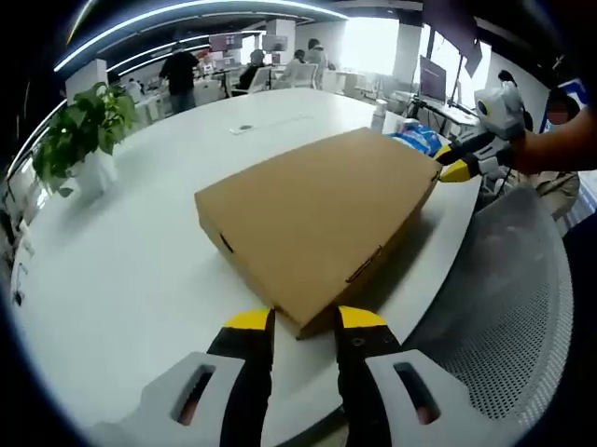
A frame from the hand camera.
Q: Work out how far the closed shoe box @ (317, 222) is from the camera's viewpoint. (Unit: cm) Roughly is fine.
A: 15 cm
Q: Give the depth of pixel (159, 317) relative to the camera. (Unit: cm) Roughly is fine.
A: 16 cm
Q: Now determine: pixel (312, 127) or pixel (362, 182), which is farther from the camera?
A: pixel (312, 127)
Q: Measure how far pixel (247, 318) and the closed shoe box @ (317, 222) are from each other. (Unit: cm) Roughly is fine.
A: 9 cm
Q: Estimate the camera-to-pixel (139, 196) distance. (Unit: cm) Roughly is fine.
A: 31 cm
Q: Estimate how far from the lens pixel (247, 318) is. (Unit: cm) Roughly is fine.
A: 9 cm
